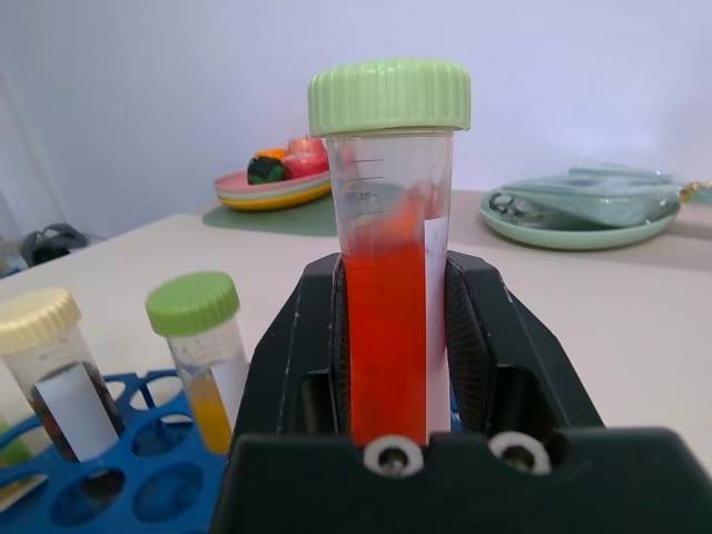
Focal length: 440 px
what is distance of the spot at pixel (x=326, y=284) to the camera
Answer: about 8.9 centimeters
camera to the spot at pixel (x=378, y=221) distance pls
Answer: about 9.1 centimeters
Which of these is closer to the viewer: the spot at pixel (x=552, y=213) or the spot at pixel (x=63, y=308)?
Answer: the spot at pixel (x=63, y=308)
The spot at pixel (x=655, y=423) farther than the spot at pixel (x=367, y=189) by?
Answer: about 13.7 centimeters
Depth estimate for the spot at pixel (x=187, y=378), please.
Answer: about 17.6 centimeters
